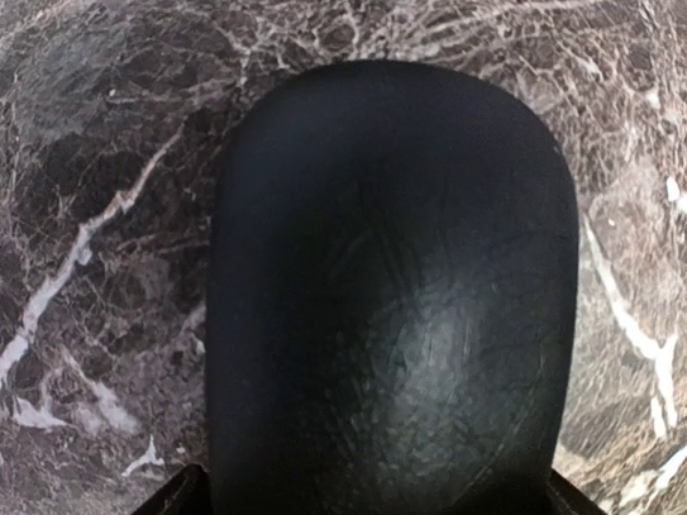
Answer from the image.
What's the additional depth of the point at [92, 505] compared with the point at [389, 234]?
(a) 7.6 centimetres
(b) 1.8 centimetres
(c) 3.7 centimetres
=> (c)
Please report the distance between the lens and the point at [319, 100].
(a) 3.9 centimetres
(b) 6.1 centimetres
=> (b)
How far away from the viewer does the point at [392, 237] sit?
(a) 9.1 centimetres
(b) 6.0 centimetres
=> (b)
